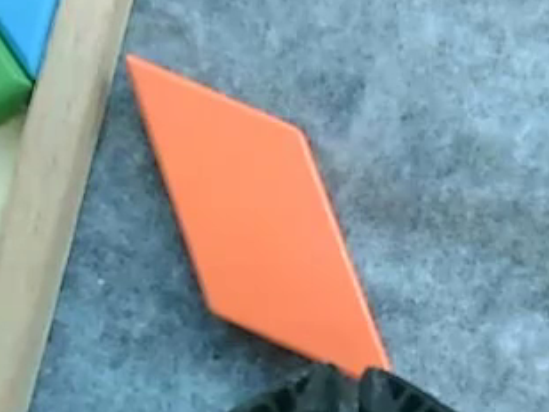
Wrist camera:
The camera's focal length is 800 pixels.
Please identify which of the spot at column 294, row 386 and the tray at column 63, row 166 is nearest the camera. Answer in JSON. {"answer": "spot at column 294, row 386"}
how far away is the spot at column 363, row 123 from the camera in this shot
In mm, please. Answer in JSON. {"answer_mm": 150}
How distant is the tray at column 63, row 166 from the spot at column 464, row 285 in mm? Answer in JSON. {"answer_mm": 74}
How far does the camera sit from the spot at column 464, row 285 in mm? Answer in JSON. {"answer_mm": 143}
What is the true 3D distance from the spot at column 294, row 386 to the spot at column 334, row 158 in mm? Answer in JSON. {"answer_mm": 47}
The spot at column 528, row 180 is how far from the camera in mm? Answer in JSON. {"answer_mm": 147}
